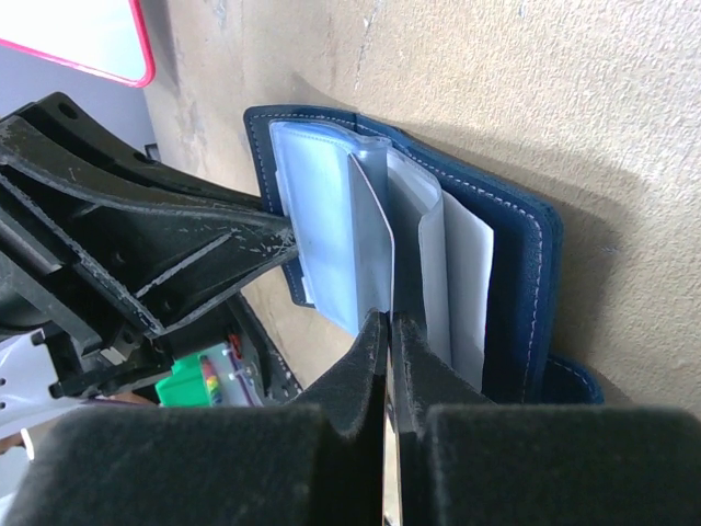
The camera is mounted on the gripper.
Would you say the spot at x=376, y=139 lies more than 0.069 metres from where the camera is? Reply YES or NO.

YES

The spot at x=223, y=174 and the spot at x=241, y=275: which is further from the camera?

The spot at x=223, y=174

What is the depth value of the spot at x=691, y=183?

About 0.078 metres

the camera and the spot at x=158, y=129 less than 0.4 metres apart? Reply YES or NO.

NO

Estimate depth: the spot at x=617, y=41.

About 0.082 metres

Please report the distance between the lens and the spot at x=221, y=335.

About 0.479 metres

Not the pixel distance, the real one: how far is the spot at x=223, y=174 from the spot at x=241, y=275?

About 0.169 metres

